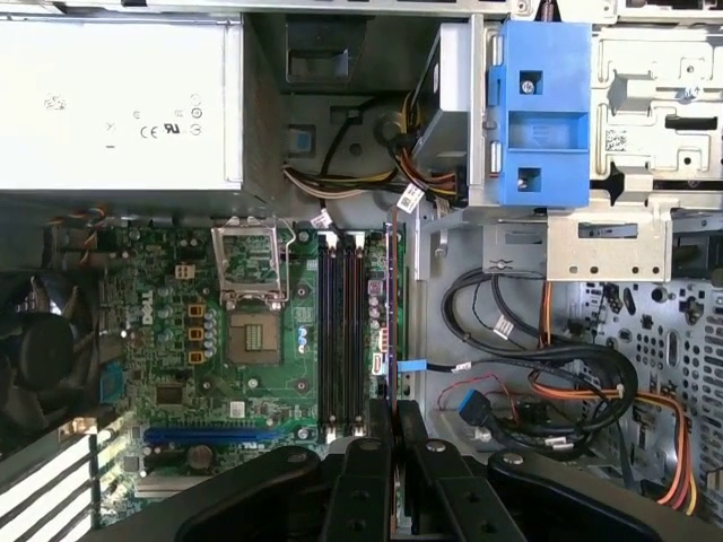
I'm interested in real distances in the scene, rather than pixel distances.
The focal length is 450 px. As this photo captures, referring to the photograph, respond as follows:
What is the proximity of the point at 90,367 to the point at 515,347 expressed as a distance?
0.312m

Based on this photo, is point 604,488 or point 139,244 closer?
point 604,488

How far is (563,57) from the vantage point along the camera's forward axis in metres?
0.197

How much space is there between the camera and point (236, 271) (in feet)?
1.144

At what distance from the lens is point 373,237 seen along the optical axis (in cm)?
34.8

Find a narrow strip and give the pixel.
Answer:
(392,306)

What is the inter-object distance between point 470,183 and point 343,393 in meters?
0.210

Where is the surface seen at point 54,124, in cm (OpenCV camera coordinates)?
(-14.2, -7.0, 20.3)

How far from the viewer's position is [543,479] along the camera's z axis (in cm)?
9.7

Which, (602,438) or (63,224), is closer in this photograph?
(63,224)

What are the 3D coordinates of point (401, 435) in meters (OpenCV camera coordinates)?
(0.012, 0.049, 0.138)

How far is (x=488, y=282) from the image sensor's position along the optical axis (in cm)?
36.2

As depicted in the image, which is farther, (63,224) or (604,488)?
(63,224)

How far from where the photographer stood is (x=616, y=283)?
324 millimetres

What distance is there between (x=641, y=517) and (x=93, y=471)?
39.6 centimetres

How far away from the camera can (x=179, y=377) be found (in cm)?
34.5

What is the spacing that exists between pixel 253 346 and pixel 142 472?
0.135 m

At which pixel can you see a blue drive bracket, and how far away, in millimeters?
[542, 112], 198 millimeters

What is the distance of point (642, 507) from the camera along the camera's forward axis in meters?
0.085
